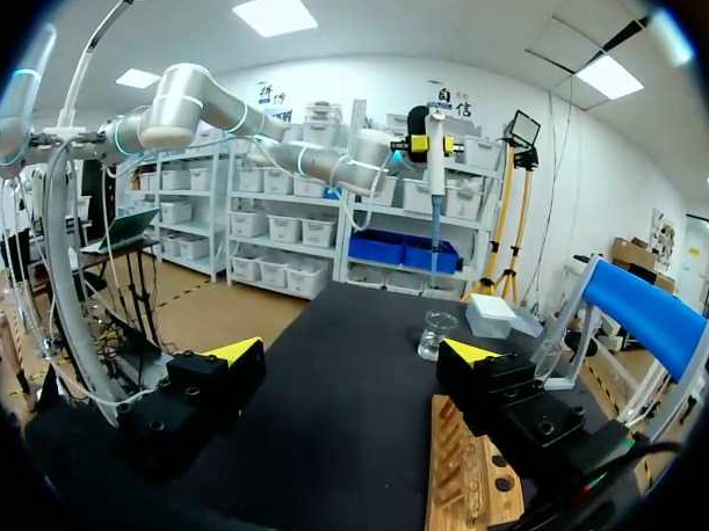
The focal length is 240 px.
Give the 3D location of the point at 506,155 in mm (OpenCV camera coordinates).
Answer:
(1158, -819, 1460)

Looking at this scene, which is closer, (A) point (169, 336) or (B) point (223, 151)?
(A) point (169, 336)

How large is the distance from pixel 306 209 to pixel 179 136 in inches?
82.36

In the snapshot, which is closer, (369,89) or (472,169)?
(472,169)

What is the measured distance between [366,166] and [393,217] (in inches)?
71.24

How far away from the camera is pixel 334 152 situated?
0.59m

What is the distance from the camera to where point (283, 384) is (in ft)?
1.13

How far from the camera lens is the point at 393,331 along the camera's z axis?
541mm

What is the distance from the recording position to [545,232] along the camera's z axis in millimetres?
1940

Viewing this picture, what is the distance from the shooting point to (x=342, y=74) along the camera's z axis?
6.573 feet

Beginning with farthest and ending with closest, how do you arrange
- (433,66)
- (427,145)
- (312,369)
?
1. (433,66)
2. (312,369)
3. (427,145)

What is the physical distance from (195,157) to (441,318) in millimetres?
2987

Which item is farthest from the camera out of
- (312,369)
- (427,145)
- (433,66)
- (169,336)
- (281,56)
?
(281,56)

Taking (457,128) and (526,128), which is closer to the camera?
(526,128)

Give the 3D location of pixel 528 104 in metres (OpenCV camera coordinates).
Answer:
(1.844, -1.665, 1.657)

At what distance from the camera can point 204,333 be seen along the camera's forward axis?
1513mm

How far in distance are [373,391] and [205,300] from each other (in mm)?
2119

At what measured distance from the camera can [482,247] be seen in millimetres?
2117

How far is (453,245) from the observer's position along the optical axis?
2.27 m

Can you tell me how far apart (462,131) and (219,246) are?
9.259 ft

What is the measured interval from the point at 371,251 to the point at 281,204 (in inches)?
47.52

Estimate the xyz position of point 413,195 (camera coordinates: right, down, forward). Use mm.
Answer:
(424, -500, 1666)

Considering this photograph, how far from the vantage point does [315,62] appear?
79.03 inches
